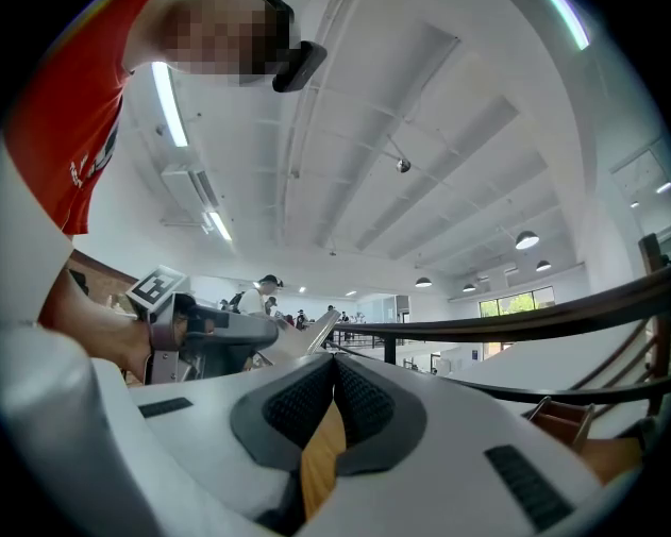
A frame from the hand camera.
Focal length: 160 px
(1) Estimate how far from the lens the surface at [440, 262] is. I need it in m.
Solution: 5.6 m
(2) Looking at this photo, is the surface at [438, 348] or the surface at [386, 217] farther from where the picture was taken?
Solution: the surface at [438, 348]
(3) I'm trying to figure out if the surface at [422, 297] or the surface at [223, 177] is closer to the camera. Which?
Solution: the surface at [223, 177]
(4) Which object has the greater depth, the surface at [400, 161] or the surface at [373, 251]?
Solution: the surface at [373, 251]
